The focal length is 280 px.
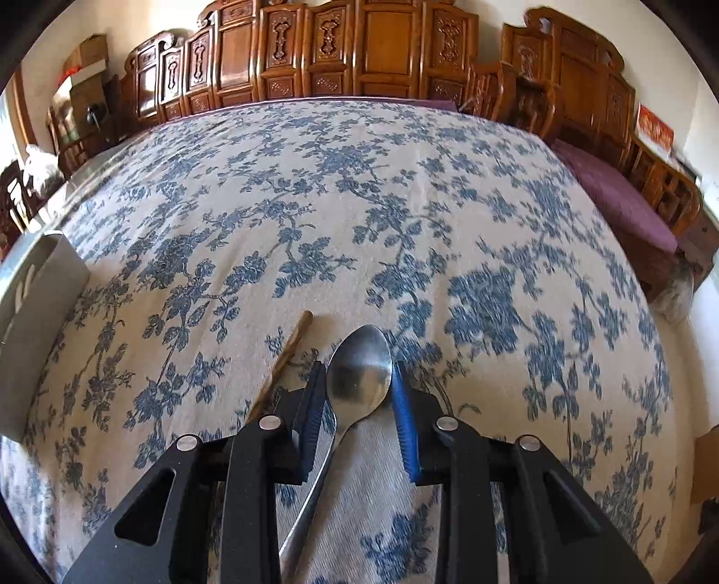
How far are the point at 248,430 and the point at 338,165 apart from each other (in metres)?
0.26

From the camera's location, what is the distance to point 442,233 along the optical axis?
194 mm

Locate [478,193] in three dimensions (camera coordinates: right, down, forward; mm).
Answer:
(115, -104, 231)

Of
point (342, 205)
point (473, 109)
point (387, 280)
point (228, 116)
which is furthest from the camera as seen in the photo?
point (473, 109)

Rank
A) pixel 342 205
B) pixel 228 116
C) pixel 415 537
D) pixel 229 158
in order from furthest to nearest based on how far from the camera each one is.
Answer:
pixel 228 116 > pixel 229 158 > pixel 342 205 > pixel 415 537

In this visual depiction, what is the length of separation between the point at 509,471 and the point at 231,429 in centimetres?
11.8

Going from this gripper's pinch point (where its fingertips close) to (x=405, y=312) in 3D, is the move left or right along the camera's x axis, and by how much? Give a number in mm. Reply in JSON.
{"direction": "right", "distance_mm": 25}

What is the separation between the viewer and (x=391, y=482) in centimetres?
10.1

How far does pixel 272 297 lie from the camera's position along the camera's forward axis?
0.524 feet

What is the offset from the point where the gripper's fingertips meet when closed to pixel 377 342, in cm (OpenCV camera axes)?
(0.8, -1.7, 0.6)

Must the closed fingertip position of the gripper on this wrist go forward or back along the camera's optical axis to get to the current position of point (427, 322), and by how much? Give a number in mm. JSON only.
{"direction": "forward", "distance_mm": 20}

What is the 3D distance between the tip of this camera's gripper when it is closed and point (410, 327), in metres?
0.04

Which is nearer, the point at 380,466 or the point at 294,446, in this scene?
the point at 294,446

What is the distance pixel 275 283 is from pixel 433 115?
1.412 feet

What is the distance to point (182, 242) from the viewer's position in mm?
195

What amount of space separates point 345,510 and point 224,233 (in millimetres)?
203

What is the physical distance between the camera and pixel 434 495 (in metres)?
0.10

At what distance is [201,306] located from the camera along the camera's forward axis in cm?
15.6

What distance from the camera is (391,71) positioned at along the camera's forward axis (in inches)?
31.83

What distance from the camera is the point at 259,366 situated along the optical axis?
13.4 cm

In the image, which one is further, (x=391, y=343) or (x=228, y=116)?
(x=228, y=116)

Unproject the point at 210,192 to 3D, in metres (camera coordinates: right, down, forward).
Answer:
(-0.151, -0.113, 0.238)

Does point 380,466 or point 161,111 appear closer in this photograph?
point 380,466

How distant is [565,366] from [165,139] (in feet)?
2.37

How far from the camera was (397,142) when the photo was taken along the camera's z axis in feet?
0.98

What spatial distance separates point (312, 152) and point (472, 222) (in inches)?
7.74

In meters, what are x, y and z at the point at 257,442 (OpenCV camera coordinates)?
(-0.029, 0.040, 0.068)
